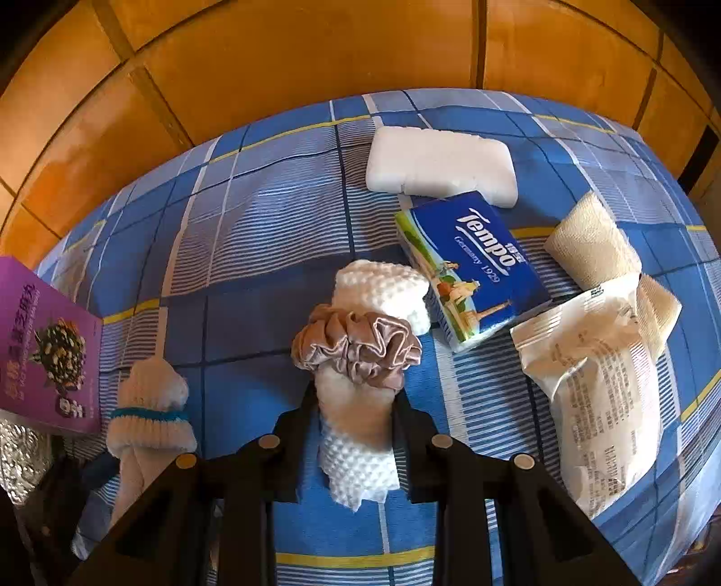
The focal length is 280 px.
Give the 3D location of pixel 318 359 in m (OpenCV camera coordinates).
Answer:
(-0.013, 0.017, 0.105)

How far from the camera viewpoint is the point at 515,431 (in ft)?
0.356

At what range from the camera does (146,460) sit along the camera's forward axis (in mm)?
92

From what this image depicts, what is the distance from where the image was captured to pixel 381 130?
166mm

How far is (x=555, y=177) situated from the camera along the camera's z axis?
0.523 feet

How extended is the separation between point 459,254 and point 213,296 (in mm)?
145

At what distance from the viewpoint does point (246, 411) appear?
5.14 inches

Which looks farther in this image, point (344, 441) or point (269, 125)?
point (269, 125)

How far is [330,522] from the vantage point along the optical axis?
10.4 cm

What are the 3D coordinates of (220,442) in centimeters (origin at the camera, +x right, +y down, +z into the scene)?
(-7.2, 6.9, 12.5)

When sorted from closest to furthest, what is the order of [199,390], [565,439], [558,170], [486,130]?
[565,439] → [199,390] → [558,170] → [486,130]

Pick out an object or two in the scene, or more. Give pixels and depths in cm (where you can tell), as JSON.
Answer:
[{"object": "tissue pack", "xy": [473, 266], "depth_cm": 11.5}, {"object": "purple box", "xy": [45, 347]}, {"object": "checked bedspread", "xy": [235, 217], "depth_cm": 18.4}, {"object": "rolled white cloth", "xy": [381, 286], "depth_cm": 11.2}, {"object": "mauve scrunchie", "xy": [356, 345], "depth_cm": 10.2}]

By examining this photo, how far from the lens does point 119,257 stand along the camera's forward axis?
20.1 cm

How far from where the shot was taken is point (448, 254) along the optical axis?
120 millimetres

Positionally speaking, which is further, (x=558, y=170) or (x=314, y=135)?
(x=314, y=135)

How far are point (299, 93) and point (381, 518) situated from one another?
15.32 inches

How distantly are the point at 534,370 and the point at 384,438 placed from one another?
0.223 ft
